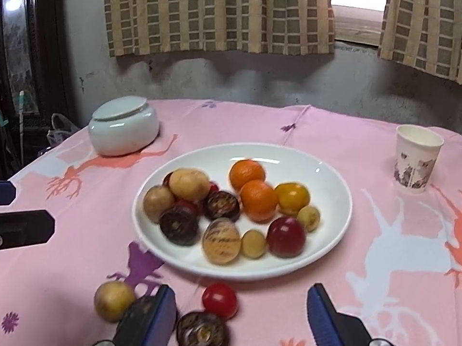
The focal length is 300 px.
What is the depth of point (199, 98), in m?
1.159
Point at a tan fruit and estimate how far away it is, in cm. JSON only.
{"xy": [114, 300], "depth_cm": 23.8}
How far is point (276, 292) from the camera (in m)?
0.272
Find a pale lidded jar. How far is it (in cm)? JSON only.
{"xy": [125, 126], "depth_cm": 47.1}
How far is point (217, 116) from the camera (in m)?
0.598
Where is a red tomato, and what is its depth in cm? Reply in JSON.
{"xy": [219, 300], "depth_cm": 24.2}
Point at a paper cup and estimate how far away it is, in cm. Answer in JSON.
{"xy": [418, 165], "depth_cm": 34.7}
